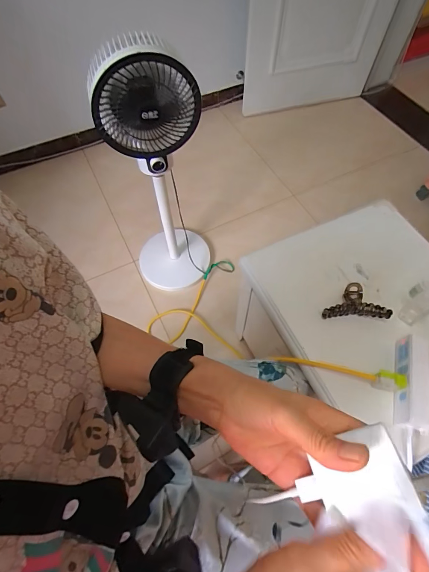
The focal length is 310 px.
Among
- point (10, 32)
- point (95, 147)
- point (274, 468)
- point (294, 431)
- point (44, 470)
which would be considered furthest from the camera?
point (95, 147)

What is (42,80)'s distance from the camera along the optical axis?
1.27m

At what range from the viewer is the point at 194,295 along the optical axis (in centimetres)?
119.5

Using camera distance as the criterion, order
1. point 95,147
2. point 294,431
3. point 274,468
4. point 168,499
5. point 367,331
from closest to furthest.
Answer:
point 294,431, point 274,468, point 168,499, point 367,331, point 95,147

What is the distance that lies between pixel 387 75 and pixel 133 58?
1553mm

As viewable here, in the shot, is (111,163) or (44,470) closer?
(44,470)

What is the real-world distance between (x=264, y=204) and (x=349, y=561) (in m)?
1.32

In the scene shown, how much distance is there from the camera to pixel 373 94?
1.60 meters

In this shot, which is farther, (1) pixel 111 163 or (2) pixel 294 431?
(1) pixel 111 163

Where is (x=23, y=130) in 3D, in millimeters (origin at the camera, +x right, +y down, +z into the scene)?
(-855, -696, 1388)

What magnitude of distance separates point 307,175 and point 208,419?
1.32 metres

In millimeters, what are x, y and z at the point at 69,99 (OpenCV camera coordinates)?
(-616, -789, 1310)

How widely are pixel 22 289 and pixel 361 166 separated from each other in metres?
1.49

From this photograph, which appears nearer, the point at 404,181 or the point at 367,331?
the point at 367,331

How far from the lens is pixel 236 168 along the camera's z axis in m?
1.43

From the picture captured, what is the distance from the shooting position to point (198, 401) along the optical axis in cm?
27.7

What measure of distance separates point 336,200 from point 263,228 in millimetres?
348

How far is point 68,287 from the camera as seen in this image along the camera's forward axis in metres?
0.31

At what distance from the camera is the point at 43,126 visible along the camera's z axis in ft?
4.56

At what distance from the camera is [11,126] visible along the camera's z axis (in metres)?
1.37

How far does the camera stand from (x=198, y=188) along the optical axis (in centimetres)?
139.2

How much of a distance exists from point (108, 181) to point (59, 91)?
39.2 centimetres

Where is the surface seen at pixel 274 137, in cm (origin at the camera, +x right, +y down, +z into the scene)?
(28.2, -70.4, 146.4)
